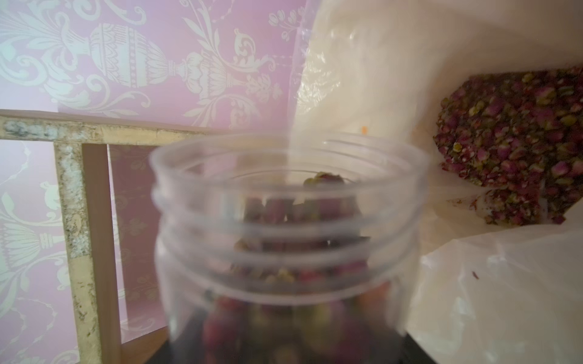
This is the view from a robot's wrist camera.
ok so the point at (489,325) and the point at (141,317), which one is further away from the camera in this shot
The point at (141,317) is further away.
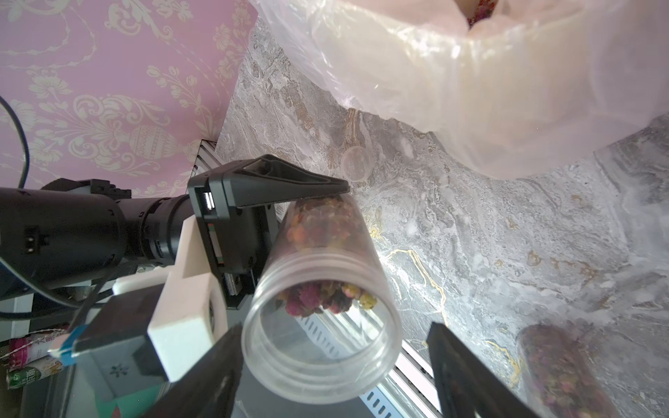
ok so the point at (224,283) and the point at (562,340), which one is further away from the camera in this shot
The point at (562,340) is further away.
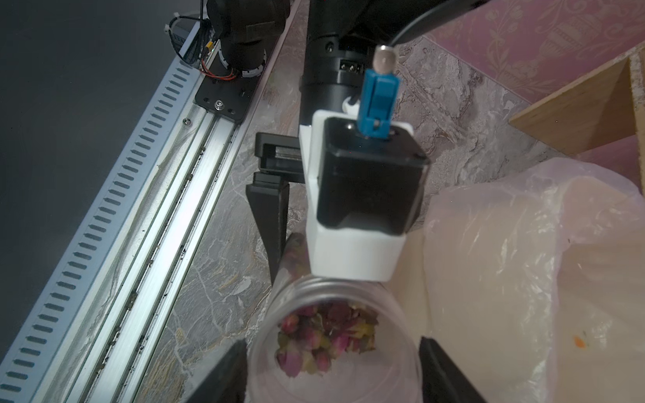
ok so the point at (601,161) and the point at (567,276), which one is further away from the camera in this shot
The point at (601,161) is further away.
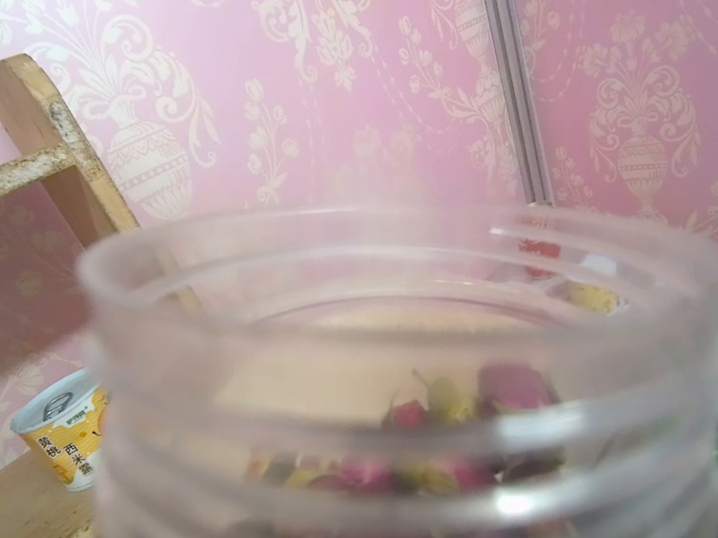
ok so the point at (150,164) and the point at (449,23), which one is further away from the camera in this shot
The point at (449,23) is further away.
